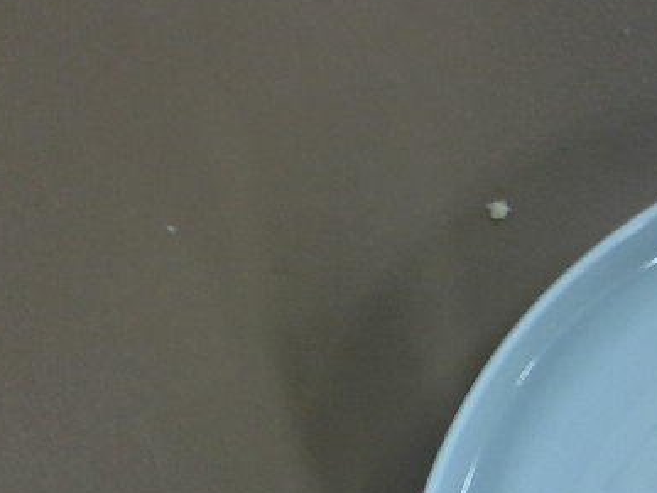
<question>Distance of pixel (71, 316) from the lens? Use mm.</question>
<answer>145 millimetres</answer>
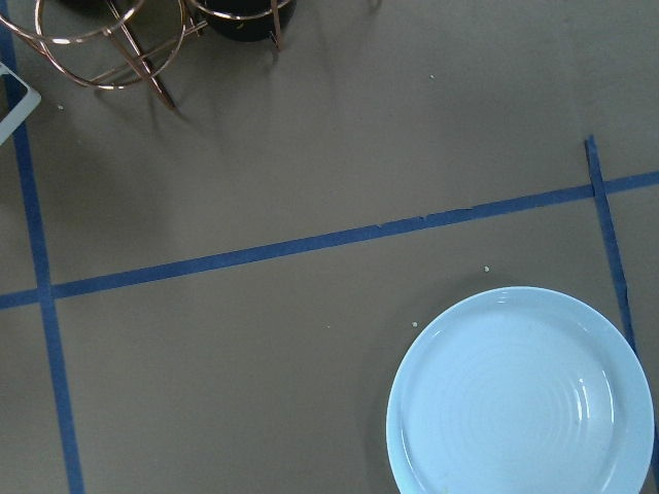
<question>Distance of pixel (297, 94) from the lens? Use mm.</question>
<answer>342 millimetres</answer>
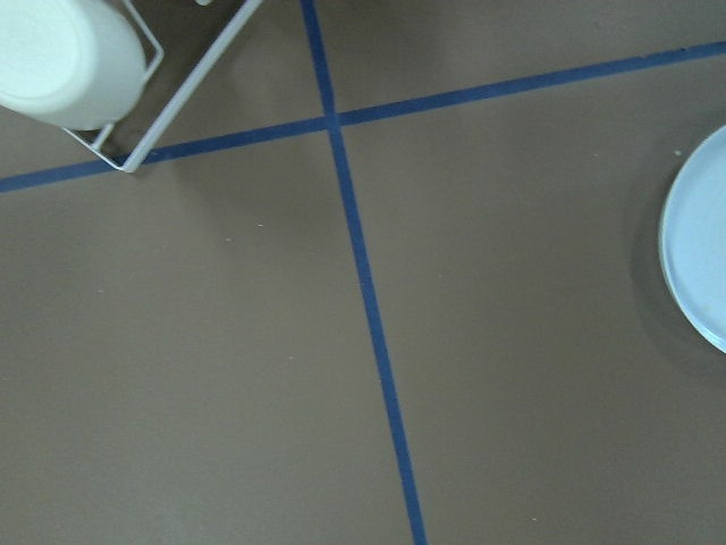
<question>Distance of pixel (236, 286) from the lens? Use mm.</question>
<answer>393 millimetres</answer>
